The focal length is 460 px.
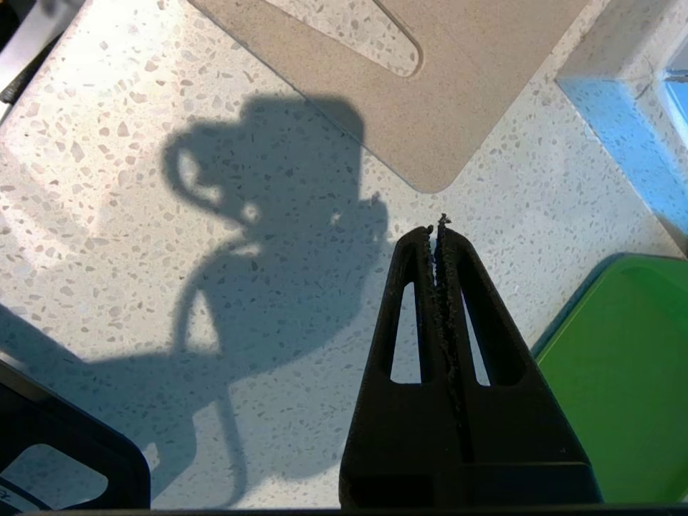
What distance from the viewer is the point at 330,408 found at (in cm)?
26.1

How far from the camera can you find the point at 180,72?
18.0 centimetres

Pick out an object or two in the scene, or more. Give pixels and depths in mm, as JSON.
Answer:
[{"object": "speckled table", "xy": [107, 178], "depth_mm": 188}, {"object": "beige cutting board", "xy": [423, 108], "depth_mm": 210}, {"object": "green board", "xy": [653, 366], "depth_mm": 347}]

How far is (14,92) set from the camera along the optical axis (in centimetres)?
17.2

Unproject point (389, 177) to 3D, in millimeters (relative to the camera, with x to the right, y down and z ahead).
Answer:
(22, -38, 219)

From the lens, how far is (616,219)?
0.28m

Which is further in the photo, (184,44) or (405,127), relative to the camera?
(405,127)

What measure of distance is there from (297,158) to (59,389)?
0.480 feet

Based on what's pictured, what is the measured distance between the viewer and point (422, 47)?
199 mm

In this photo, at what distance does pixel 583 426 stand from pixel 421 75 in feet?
0.96

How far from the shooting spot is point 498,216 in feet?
0.81

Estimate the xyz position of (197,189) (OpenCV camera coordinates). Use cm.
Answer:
(-6.0, -2.8, 19.8)

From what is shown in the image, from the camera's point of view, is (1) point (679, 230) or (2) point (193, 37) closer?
(2) point (193, 37)

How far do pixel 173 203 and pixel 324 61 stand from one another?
0.08 meters

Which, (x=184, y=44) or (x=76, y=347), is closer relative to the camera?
(x=184, y=44)

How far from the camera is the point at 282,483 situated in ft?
0.89

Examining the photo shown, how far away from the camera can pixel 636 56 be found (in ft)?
0.62

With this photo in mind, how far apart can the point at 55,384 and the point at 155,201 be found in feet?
0.31
